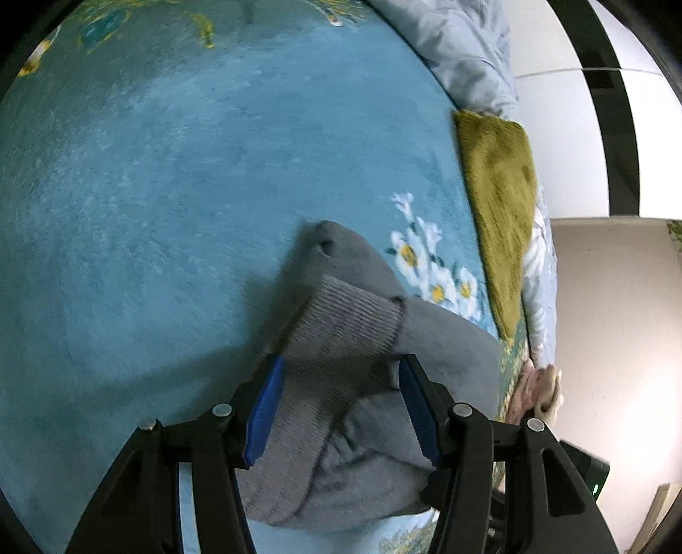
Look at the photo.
Prompt: How far from the camera would you say the spot at pixel (406, 278) is?
Response: 206 mm

Prompt: Checking: how far is the spot at pixel (406, 278) from the spot at pixel (186, 145)?
Response: 180 mm

Prompt: For my depth test, please say which of the spot at pixel (226, 121) and the spot at pixel (442, 80) is the farther object.
Response: the spot at pixel (442, 80)

Prompt: which one closer to camera, the spot at pixel (357, 267) or the spot at pixel (186, 418)?
Response: the spot at pixel (186, 418)

Prompt: The spot at pixel (357, 267) to the spot at pixel (442, 80), how far?
Response: 392 mm

Prompt: What's the as-the-crow-flies distance from the spot at pixel (186, 418) to the spot at pixel (226, 121)?
Response: 159 mm

Prompt: What's the depth of the spot at pixel (174, 264) in this frame?
Response: 103 mm

